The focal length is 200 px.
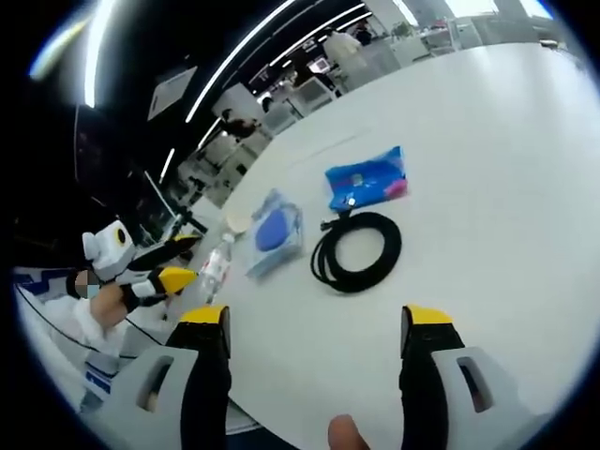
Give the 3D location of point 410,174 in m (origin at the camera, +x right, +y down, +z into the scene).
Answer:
(0.142, -0.064, 0.253)

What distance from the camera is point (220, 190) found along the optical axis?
14.334ft

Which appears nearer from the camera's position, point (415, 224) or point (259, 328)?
point (415, 224)

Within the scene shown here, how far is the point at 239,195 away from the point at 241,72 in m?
4.821

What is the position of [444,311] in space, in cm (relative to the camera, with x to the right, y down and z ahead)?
(11.2, 7.7, 12.5)

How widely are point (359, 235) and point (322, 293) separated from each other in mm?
85

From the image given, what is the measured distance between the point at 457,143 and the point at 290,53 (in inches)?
142.10

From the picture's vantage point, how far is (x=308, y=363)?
169mm

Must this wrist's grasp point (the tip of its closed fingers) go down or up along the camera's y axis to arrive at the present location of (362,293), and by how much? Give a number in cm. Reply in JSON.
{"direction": "down", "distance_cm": 2.2}

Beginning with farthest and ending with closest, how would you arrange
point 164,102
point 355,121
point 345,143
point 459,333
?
point 164,102
point 355,121
point 345,143
point 459,333

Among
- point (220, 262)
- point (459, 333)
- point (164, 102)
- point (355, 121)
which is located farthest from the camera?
point (164, 102)

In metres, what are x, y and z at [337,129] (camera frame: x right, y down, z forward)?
(0.081, -0.277, 0.564)

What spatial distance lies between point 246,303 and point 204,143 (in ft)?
16.698

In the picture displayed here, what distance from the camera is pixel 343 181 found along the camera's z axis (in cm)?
31.0

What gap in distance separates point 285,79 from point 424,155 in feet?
12.352

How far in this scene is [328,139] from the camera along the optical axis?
1.804 ft

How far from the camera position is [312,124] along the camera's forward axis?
816 millimetres

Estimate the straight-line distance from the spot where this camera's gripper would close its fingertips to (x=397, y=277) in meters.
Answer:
0.089

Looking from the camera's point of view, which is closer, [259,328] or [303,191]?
[259,328]

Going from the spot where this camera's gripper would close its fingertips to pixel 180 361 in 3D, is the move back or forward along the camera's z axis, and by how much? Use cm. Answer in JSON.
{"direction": "back", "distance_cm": 8.3}

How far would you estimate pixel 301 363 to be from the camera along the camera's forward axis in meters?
0.174

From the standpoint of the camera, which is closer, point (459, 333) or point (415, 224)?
point (459, 333)

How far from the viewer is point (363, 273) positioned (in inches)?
7.70

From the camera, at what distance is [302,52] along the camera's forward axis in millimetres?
2432

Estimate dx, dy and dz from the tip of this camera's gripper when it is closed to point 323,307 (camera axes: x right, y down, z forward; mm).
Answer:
(4, 44, 81)

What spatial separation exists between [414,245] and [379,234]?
4.9 centimetres

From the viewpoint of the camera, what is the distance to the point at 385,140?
0.350 m
